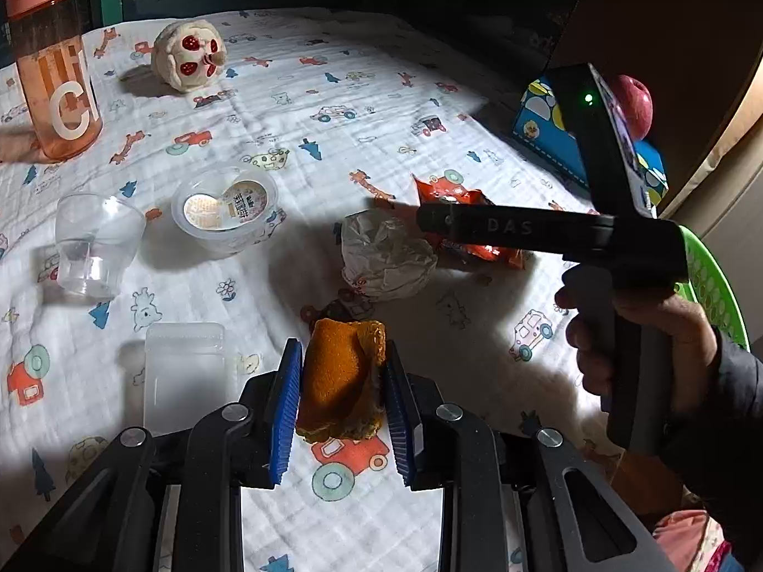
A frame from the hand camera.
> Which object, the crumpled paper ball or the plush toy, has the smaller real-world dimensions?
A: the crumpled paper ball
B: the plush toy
A
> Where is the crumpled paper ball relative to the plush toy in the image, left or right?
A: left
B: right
B
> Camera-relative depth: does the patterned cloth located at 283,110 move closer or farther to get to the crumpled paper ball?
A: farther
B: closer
B
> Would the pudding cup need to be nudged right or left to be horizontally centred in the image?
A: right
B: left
A
